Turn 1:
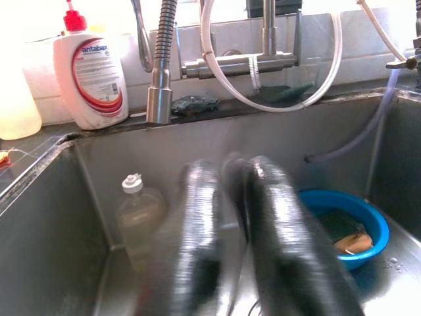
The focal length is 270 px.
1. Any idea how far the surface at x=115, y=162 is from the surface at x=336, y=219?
roughly 15.7 inches
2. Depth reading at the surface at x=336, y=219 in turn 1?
roughly 18.6 inches
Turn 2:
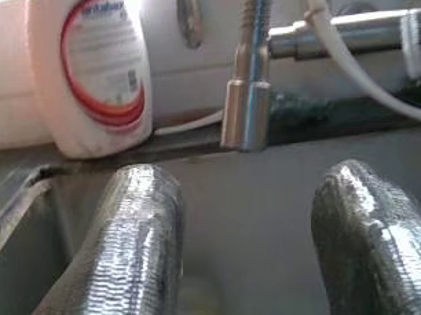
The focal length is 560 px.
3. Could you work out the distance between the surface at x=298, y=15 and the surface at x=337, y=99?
roughly 3.0 inches
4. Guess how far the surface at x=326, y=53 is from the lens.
roughly 16.7 inches
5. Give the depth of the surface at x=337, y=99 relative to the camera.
roughly 17.8 inches
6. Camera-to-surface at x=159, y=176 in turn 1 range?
roughly 17.4 inches
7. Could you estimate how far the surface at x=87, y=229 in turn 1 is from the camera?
roughly 15.5 inches
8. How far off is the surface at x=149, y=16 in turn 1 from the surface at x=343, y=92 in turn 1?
roughly 14.0 inches
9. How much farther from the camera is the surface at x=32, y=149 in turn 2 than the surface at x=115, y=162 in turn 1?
2.7 inches
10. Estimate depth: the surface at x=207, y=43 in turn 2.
roughly 18.7 inches
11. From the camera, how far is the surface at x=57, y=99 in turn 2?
roughly 16.6 inches
